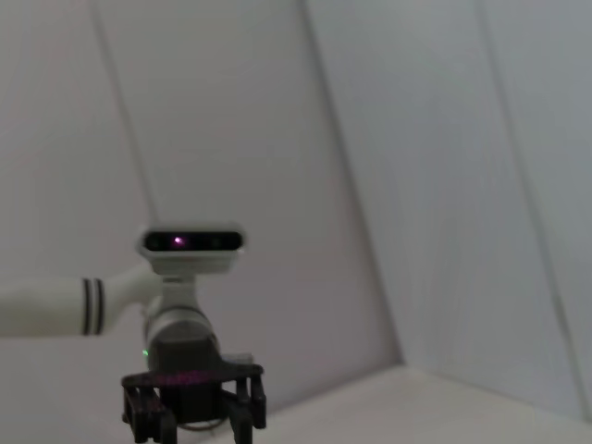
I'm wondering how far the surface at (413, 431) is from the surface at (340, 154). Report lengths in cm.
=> 50.4 centimetres
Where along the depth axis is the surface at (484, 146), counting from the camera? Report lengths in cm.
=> 71.8 centimetres
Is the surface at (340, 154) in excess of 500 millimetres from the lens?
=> yes
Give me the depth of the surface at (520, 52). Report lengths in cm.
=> 62.3 centimetres
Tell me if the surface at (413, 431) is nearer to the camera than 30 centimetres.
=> no
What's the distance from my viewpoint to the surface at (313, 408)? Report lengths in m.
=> 0.917 metres
